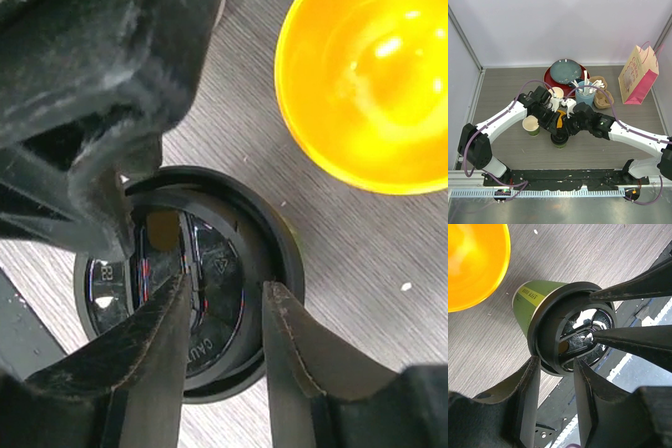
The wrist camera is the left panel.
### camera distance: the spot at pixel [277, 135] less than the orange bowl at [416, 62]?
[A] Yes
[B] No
B

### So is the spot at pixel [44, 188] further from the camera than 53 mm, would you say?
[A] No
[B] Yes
B

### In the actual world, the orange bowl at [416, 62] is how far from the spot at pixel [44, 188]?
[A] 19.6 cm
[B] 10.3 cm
A

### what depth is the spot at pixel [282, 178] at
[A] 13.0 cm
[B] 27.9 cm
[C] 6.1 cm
B

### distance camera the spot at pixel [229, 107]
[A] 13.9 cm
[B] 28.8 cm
B

